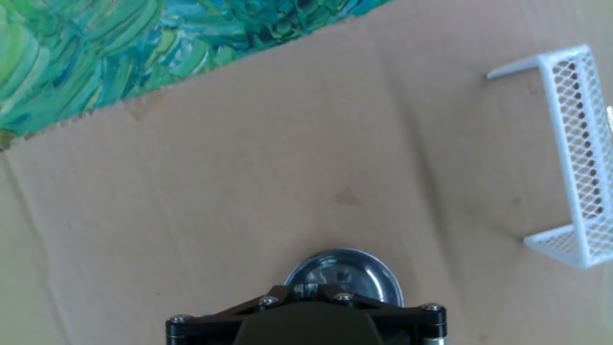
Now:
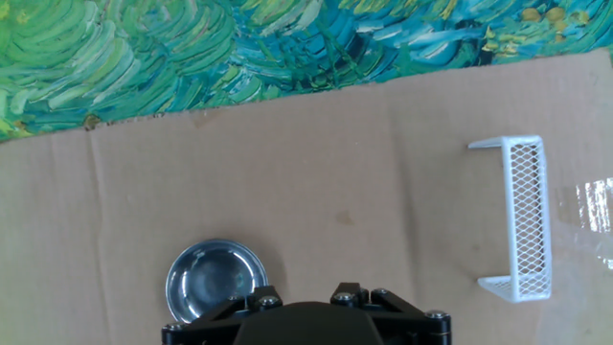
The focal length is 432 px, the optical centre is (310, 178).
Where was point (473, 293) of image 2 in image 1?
[520, 256]
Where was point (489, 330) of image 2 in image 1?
[547, 296]
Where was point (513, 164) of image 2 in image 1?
[560, 89]
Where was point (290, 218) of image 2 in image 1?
[280, 210]
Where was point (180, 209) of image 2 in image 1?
[141, 226]
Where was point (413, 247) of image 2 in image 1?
[438, 216]
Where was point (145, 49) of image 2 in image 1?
[50, 32]
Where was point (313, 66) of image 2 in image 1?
[270, 11]
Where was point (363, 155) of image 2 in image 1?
[356, 114]
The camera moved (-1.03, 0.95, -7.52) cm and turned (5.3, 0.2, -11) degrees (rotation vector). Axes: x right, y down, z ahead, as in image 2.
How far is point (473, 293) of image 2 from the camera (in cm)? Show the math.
Match in image 1: (520, 256)
Lens distortion: small
Corrected for the turn = (520, 256) rotated by (-5.3, -0.2, 11) degrees = (500, 338)
Parallax in y = 338 - 293 = 45 px
Pixels from centre = 338 - 178 = 160 px
Depth = (focal length * move down - pixels from centre * move ahead) / parallax = (432 * 0.95 - 160 * (-7.52)) / 45 = (410.4 - (-1203.2)) / 45 = 1613.6 / 45 = 35.9 cm
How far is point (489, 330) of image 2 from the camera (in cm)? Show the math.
Match in image 1: (547, 296)
Lens distortion: small
Corrected for the turn = (547, 296) rotated by (-5.3, -0.2, 11) degrees = (522, 385)
Parallax in y = 385 - 330 = 55 px
Pixels from centre = 385 - 178 = 207 px
Depth = (focal length * move down - pixels from centre * move ahead) / parallax = (432 * 0.95 - 207 * (-7.52)) / 55 = (410.4 - (-1556.64)) / 55 = 1967.04 / 55 = 35.8 cm
